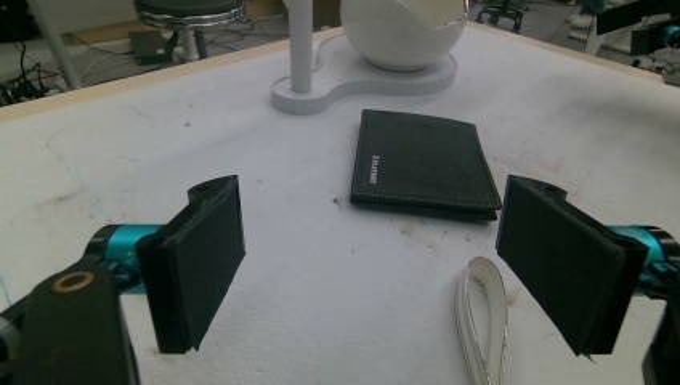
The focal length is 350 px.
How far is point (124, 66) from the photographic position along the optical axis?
188.0cm

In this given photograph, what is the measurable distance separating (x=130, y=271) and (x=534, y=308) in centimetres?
19.5

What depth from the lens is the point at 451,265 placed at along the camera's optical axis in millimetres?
207

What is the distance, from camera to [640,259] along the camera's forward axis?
66mm

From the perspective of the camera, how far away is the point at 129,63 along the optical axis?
75.10 inches

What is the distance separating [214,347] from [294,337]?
37 mm

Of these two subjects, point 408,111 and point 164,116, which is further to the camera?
point 408,111

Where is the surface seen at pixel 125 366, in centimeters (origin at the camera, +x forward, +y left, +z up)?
(4.5, 2.8, -2.3)

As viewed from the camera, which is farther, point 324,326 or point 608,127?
point 608,127

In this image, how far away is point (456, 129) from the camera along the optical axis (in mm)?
296

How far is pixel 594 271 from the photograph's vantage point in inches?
2.82

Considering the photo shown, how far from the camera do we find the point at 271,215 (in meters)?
0.227

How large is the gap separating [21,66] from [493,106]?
7.149 ft

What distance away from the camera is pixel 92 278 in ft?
0.211

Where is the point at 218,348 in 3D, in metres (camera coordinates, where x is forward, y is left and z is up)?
(0.161, 0.056, -0.073)

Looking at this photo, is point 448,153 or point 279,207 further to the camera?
point 448,153

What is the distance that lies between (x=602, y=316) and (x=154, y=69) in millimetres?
2166
